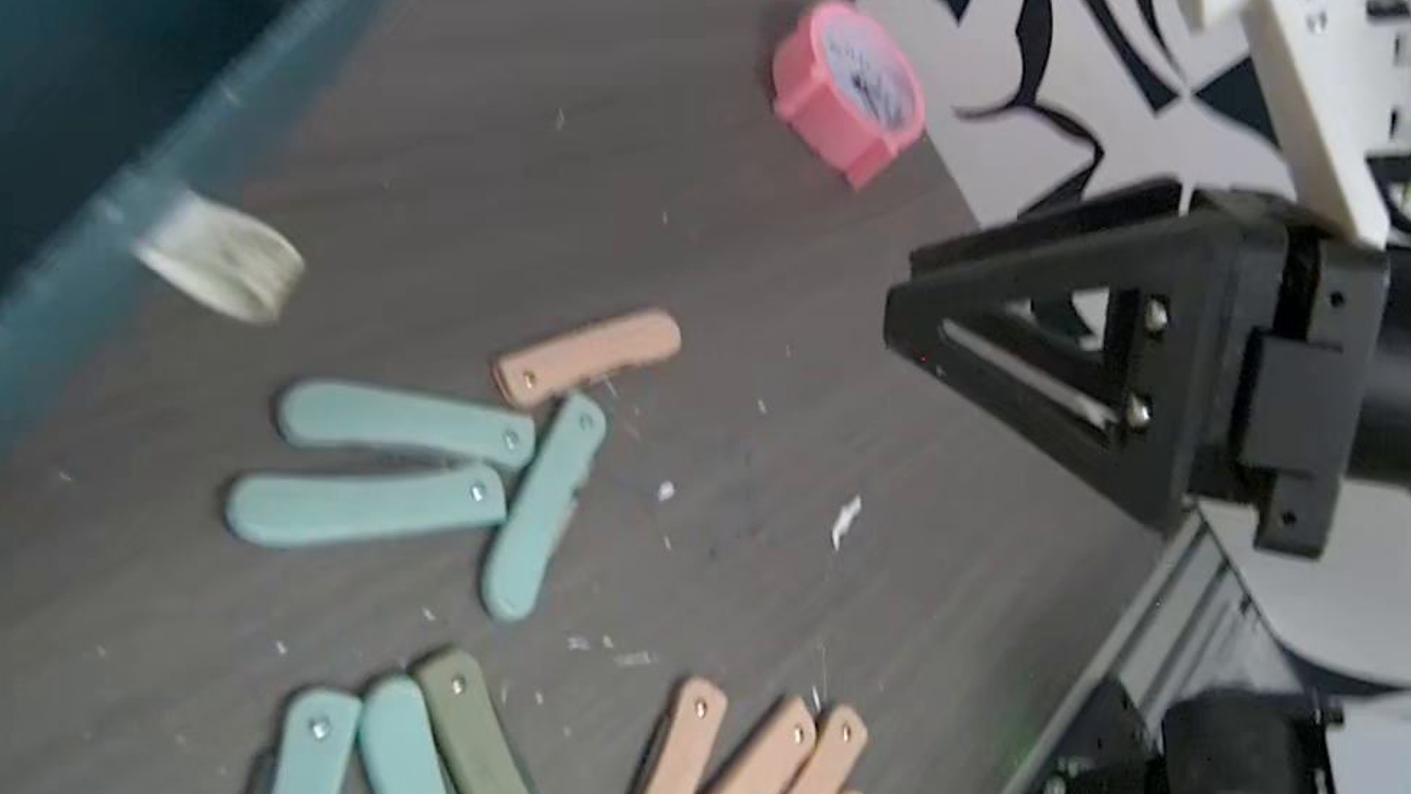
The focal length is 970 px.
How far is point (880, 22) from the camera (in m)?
0.812
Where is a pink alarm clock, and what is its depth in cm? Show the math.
Position in the image: (843, 88)
Edges: (792, 33), (906, 147)
Size in the image = √((906 − 792)² + (147 − 33)²) = 161 px
Real size ≈ 10.2 cm
Distance = focal length × real size / size in the image = 970 × 10.2 / 161 = 61.5 cm
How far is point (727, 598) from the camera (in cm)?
45.0
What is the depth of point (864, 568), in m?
0.513
